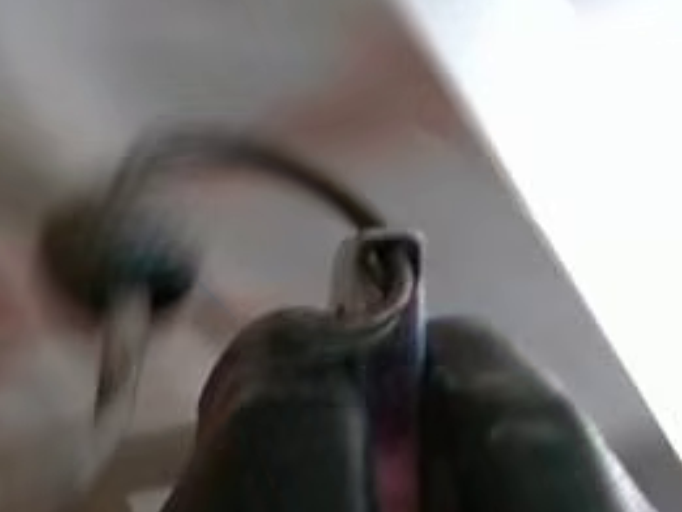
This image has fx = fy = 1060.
**the depth at the spot at pixel (x=327, y=382)?
A. 0.136 meters
B. 0.077 meters**
B

**Compute the depth of the spot at pixel (x=359, y=286) in camera coordinates.
A. 0.182 meters
B. 0.050 meters
C. 0.096 meters
D. 0.027 meters**
C

**What depth would a depth sensor at the camera report for the spot at pixel (x=367, y=249)?
A. 0.057 meters
B. 0.099 meters
C. 0.173 meters
D. 0.033 meters**
B

**For this image, determine the depth of the spot at pixel (x=374, y=343).
A. 0.126 meters
B. 0.084 meters**
B

**Depth of the spot at pixel (x=552, y=408) from the viewer?
A. 0.075 meters
B. 0.124 meters
C. 0.046 meters**
A

